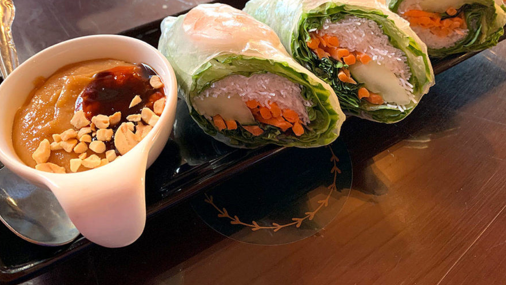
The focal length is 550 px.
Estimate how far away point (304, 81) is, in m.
0.226
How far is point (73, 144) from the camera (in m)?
0.203
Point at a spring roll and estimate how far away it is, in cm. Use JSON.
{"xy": [349, 42], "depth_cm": 25.1}
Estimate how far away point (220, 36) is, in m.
0.233
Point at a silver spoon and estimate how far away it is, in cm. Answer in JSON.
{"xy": [7, 184], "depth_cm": 21.1}
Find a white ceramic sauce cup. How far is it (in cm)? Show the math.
Position in the image: (99, 186)
Endpoints: (59, 44), (120, 246)
Size in pixels = √((120 − 59)² + (246 − 44)²) = 211 px
Real size ≈ 7.2 cm
Distance from the camera = focal length × real size ÷ size in pixels = 550 × 7.2 ÷ 211 = 18.8 cm
